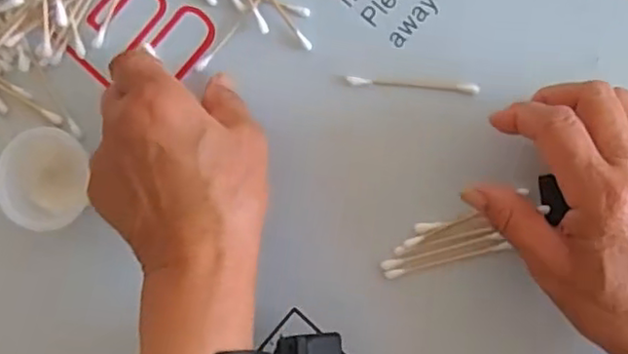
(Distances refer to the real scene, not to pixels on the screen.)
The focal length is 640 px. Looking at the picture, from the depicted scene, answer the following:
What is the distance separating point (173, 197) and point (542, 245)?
0.169 m

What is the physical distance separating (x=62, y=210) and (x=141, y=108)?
11.1 centimetres

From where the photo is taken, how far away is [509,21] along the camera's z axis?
34.2 cm

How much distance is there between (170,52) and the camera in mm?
384

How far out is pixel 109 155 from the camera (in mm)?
320

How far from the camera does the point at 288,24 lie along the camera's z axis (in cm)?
36.5

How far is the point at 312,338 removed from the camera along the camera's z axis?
0.323m

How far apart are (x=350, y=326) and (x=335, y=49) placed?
0.156m

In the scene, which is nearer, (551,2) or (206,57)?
(551,2)

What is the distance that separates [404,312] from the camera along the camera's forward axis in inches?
14.36

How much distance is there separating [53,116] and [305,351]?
20.3cm

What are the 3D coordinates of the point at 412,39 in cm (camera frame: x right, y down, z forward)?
(5.6, -7.8, 35.6)

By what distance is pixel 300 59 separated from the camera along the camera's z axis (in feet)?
1.199

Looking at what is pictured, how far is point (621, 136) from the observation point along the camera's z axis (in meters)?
0.276

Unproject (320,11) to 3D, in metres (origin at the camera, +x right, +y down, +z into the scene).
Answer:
(0.005, -0.095, 0.364)

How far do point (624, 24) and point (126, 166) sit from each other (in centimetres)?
26.7

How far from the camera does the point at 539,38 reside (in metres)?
0.338

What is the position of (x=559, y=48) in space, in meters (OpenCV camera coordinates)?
(0.135, -0.071, 0.336)
